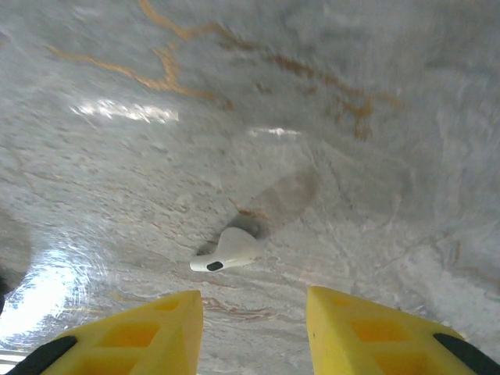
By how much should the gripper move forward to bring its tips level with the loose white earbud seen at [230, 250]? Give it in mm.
20
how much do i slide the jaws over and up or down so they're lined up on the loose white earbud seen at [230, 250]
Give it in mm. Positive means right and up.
[-8, 5]
